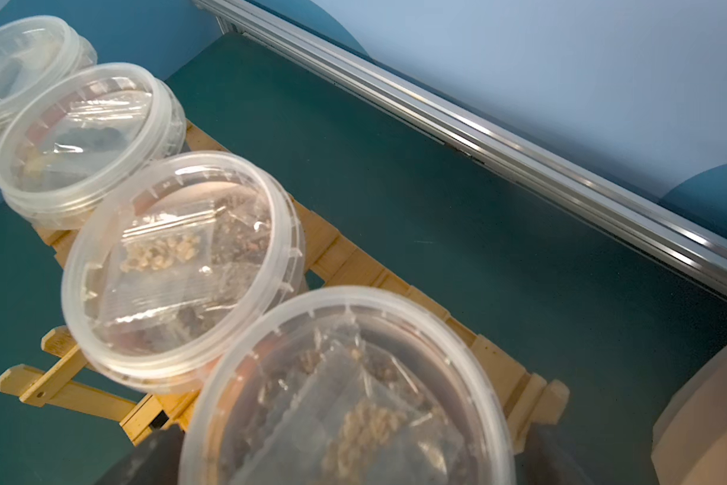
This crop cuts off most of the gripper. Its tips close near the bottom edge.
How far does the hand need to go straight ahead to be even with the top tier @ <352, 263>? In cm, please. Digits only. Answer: 9.4
